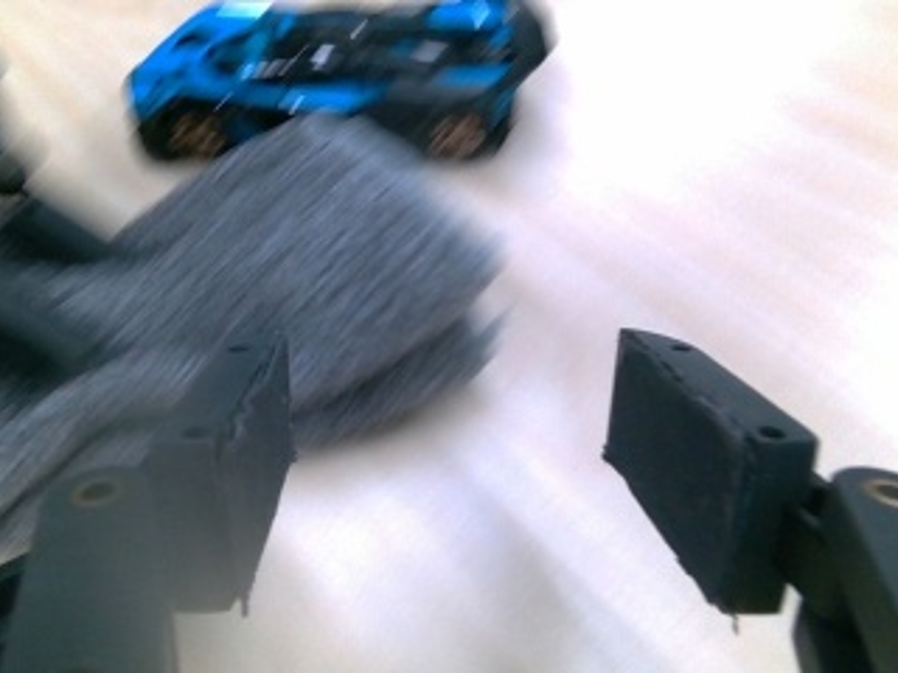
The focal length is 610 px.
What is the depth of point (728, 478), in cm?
7.2
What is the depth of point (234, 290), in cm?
14.9
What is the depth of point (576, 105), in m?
0.235
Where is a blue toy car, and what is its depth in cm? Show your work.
Position in the image: (422, 65)
Edge pixels: (130, 79), (523, 79)
Size in pixels = 523 - 130 = 393 px
Real size: about 13.9 cm
Depth = focal length * real size / size in pixels = 610 * 13.9 / 393 = 21.6 cm
